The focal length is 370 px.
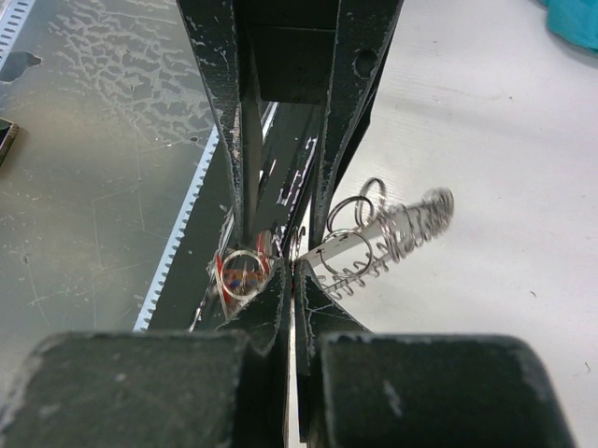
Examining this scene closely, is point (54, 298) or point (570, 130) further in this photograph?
point (54, 298)

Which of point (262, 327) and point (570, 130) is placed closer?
point (262, 327)

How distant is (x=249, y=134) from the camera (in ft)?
0.475

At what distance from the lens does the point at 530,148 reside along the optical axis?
0.387 m

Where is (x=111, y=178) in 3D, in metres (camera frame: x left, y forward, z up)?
(0.231, 0.448, 0.058)

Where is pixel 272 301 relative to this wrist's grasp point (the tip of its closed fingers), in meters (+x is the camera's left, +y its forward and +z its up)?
(0.005, -0.052, -0.004)

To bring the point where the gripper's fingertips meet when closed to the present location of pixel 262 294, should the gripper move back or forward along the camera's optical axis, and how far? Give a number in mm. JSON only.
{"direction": "back", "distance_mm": 46}

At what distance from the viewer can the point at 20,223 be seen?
1.491 feet

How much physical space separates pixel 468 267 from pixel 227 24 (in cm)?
34.0

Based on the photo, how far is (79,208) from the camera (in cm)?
44.7

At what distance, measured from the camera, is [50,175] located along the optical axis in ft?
1.514

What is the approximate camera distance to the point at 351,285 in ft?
1.268

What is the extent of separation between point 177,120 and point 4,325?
322mm

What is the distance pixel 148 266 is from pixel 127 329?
7.4 cm

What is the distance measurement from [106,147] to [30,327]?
9.18 inches

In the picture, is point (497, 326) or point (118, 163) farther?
point (118, 163)

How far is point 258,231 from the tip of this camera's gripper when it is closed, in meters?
0.265

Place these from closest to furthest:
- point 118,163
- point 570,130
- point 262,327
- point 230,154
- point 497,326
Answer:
point 262,327, point 230,154, point 497,326, point 570,130, point 118,163

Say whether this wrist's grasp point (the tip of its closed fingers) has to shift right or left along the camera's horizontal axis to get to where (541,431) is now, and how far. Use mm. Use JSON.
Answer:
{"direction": "right", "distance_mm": 22}

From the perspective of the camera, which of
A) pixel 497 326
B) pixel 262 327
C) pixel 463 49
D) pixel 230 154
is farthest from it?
pixel 463 49

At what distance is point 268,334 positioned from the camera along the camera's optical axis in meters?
0.075

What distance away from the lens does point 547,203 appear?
1.227 feet

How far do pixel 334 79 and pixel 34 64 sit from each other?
1.826 ft

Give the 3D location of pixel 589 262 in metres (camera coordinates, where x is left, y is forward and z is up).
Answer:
(-0.288, 0.358, -0.037)

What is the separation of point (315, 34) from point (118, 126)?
0.400 meters

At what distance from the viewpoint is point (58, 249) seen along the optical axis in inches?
17.35

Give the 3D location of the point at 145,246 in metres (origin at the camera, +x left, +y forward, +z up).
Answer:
(0.180, 0.425, -0.025)
